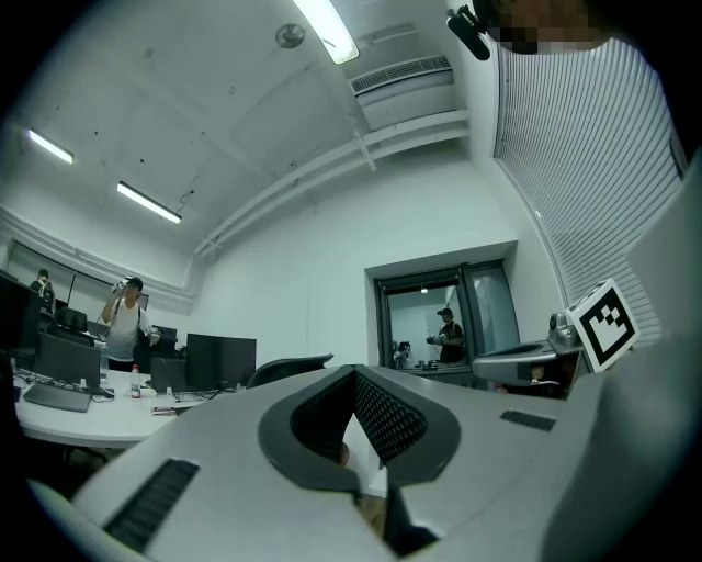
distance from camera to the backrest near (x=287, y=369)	0.41 metres
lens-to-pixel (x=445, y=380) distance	1.06 metres
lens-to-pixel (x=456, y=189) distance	1.19 metres
